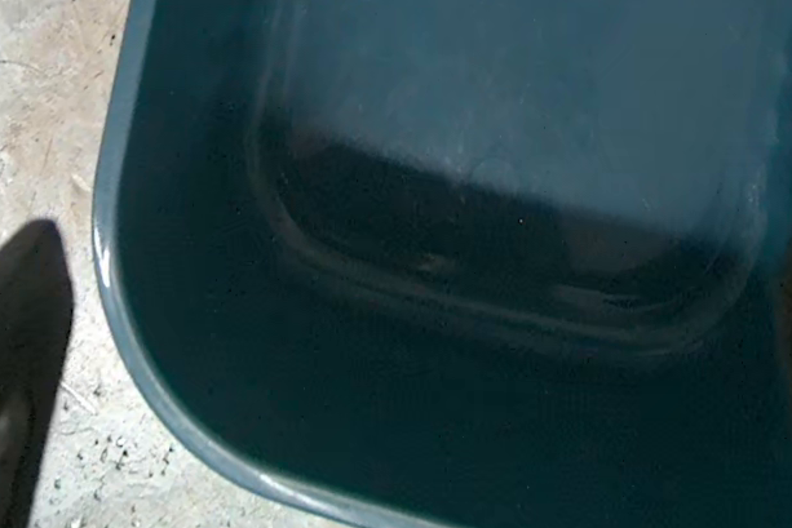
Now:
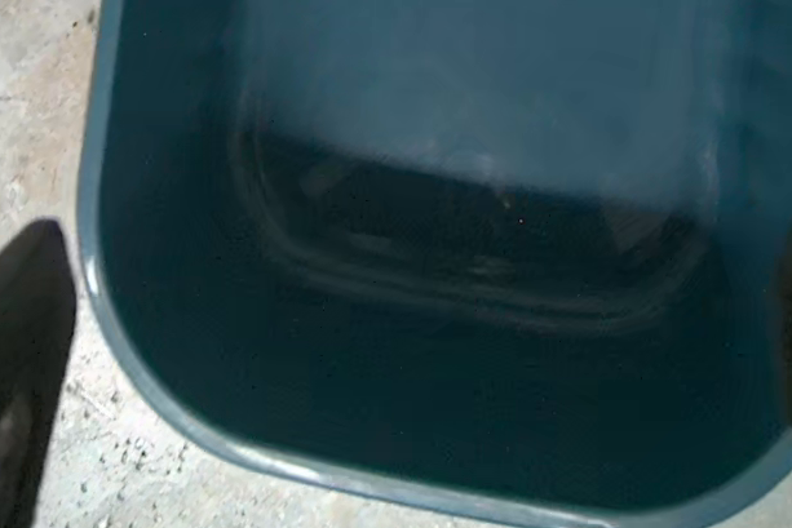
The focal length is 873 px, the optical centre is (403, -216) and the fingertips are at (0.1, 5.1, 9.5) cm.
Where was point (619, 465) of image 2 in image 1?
[644, 515]
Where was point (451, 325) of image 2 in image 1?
[471, 348]
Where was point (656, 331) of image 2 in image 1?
[690, 369]
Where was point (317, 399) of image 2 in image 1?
[324, 417]
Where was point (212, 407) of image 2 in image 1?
[215, 417]
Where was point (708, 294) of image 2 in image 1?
[749, 335]
